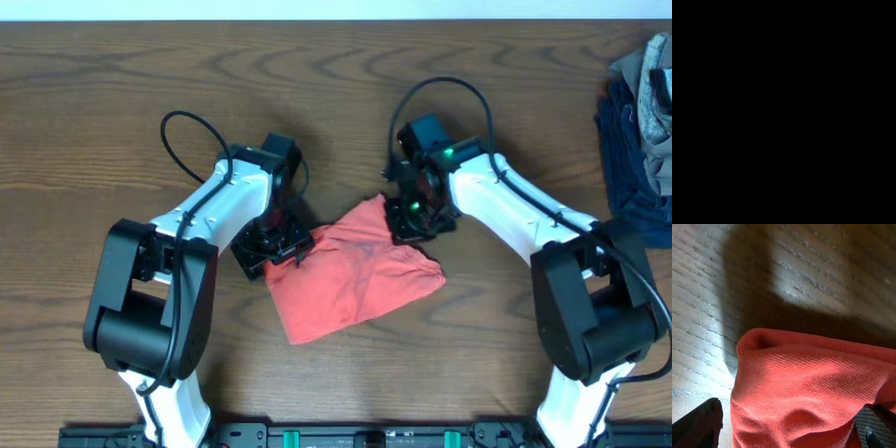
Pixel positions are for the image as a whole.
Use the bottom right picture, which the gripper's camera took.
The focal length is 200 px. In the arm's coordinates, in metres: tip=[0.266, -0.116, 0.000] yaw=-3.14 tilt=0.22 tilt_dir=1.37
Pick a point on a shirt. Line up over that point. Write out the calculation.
Shirt: pixel (837, 386)
Where the gripper would land: (786, 407)
Gap right in the image ~ 0.020 m
Gap up in the image ~ 0.020 m
Image right, in the arm's axes = (cos(yaw), sin(yaw)) = (cos(-3.14), sin(-3.14)) = (-1.000, -0.002)
Image up, in the arm's axes = (-sin(yaw), cos(yaw)) = (0.002, -1.000)
Move = gap right * image right + gap up * image up = 0.020 * (-1.000, -0.002) + 0.020 * (0.002, -1.000) = (-0.020, -0.020) m
Target = tip + move = (0.266, -0.116) + (-0.020, -0.020) = (0.246, -0.136) m
Distance to move = sqrt((-0.020)**2 + (-0.020)**2) = 0.028 m
Lined up to begin with (within 0.02 m)? 0.028 >= 0.02, so no
